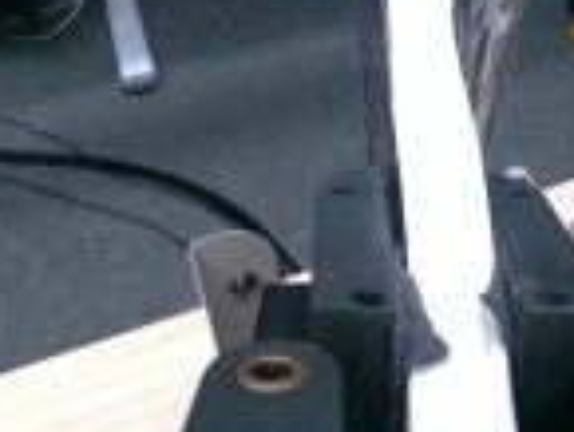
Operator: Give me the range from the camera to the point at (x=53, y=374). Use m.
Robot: roughly 0.44 m
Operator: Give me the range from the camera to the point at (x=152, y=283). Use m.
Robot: roughly 1.36 m
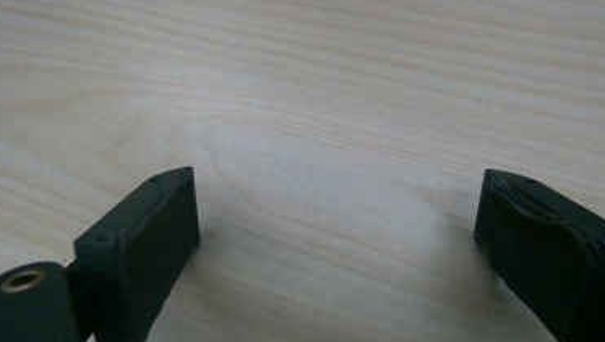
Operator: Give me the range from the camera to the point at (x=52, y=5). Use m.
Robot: roughly 0.15 m
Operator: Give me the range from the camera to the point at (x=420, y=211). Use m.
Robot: roughly 0.11 m
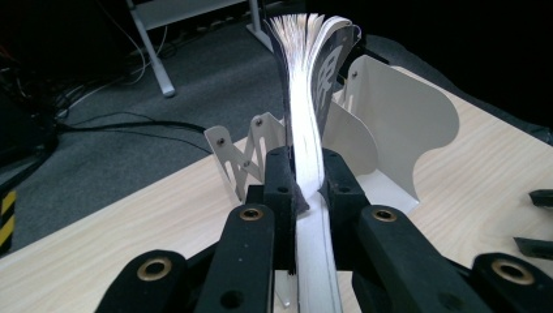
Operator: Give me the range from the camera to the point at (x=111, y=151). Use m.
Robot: roughly 1.43 m
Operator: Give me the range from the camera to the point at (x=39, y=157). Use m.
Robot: roughly 1.44 m
